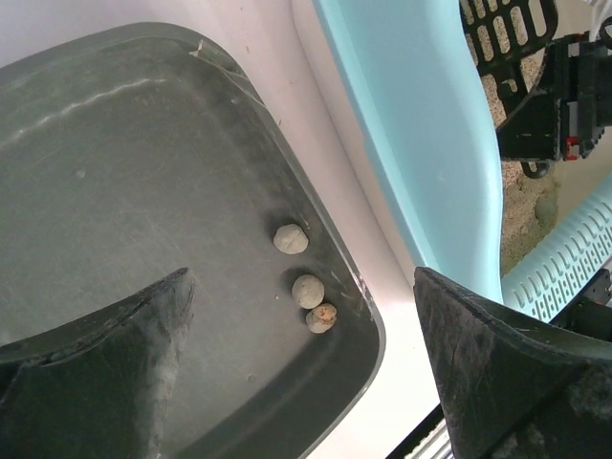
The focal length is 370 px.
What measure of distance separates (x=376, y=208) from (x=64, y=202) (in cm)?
26.5

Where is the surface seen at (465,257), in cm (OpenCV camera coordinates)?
(12.4, 2.2, 29.4)

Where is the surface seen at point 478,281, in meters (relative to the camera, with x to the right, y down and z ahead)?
(0.140, 0.043, 0.307)

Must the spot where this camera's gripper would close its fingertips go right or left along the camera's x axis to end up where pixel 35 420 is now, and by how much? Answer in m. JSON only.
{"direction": "left", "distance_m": 0.045}

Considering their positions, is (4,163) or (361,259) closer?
(4,163)

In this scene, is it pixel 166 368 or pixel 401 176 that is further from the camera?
pixel 401 176

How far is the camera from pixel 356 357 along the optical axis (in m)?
0.370

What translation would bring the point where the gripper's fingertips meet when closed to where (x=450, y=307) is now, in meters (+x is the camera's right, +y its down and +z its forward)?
(0.045, 0.005, -0.037)

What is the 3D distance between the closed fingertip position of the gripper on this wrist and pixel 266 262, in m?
0.201

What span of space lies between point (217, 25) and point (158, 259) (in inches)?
7.59

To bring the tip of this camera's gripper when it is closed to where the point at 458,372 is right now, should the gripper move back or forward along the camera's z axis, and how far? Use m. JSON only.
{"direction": "back", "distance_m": 0.042}

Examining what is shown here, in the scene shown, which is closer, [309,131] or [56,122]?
[56,122]

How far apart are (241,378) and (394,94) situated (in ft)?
0.935

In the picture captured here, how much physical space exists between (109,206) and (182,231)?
0.188ft

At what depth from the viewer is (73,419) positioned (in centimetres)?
7.2

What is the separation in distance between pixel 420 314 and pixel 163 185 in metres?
0.229

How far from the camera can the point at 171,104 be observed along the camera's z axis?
28.6 cm

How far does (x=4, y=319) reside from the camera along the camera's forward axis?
0.261 meters

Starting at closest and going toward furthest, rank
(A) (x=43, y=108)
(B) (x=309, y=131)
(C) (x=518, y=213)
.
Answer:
(A) (x=43, y=108) → (B) (x=309, y=131) → (C) (x=518, y=213)

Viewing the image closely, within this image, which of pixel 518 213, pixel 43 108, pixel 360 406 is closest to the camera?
pixel 43 108

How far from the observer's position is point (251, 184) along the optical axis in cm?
32.5

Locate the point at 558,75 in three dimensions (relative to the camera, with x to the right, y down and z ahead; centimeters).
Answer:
(20.5, -12.7, 30.1)

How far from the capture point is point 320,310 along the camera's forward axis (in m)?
0.368

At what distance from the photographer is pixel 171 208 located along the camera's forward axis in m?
0.300

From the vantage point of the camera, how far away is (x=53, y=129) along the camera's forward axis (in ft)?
0.832

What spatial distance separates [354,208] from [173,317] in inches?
10.89

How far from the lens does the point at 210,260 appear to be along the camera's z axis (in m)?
0.323
